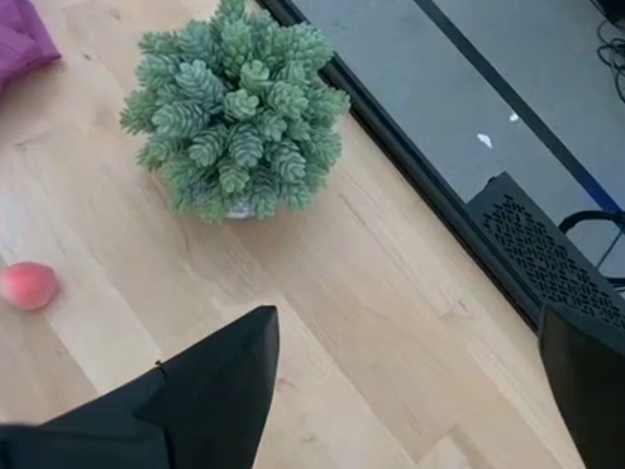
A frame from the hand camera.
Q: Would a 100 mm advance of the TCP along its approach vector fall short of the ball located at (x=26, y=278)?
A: yes
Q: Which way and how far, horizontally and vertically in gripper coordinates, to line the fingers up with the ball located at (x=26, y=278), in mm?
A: 238 mm left / 81 mm down
